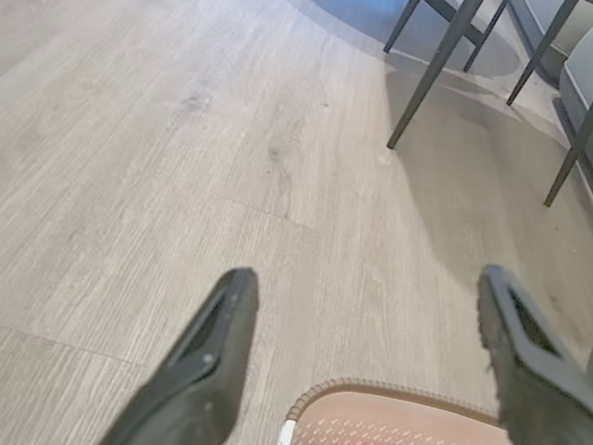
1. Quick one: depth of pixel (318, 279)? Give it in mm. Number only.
804
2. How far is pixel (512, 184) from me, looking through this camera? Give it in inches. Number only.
46.7
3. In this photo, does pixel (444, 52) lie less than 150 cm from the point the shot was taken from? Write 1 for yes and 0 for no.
1
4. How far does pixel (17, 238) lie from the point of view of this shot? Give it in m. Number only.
0.715
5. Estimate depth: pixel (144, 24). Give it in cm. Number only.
117.8
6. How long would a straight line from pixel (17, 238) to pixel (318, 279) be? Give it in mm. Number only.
380
